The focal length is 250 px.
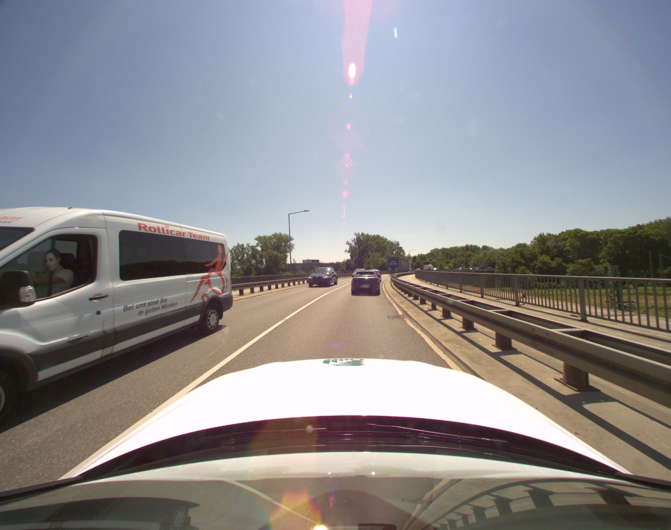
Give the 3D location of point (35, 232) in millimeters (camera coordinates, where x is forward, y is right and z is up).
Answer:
(3328, -4039, 409)

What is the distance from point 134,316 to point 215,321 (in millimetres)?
2517

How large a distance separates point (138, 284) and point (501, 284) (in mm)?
10234

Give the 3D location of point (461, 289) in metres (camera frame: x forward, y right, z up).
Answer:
(12.67, 6.14, -1.31)

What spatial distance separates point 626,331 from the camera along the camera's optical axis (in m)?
4.82

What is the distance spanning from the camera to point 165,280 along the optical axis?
14.6 ft

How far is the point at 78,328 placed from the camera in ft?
9.93

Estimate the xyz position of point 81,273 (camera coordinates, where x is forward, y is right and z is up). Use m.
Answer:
(2.95, -3.03, -0.12)

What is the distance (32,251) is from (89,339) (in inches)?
50.2

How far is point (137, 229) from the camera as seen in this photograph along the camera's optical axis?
3.97 meters

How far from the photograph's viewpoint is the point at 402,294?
13470 millimetres

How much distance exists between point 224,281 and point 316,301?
574 cm

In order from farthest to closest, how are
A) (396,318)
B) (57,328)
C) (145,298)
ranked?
(396,318)
(145,298)
(57,328)

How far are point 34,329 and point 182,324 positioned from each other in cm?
233

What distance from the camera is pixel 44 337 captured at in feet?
8.87

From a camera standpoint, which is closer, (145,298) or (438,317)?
(145,298)

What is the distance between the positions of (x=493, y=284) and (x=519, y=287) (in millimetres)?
1445

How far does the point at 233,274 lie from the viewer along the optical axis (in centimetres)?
699

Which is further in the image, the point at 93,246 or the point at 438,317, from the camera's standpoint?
the point at 438,317

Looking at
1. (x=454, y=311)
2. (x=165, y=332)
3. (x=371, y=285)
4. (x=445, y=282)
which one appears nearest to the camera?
(x=165, y=332)

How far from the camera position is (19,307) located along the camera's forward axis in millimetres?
2540

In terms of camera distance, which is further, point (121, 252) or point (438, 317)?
point (438, 317)

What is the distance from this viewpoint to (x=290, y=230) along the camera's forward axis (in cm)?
3108
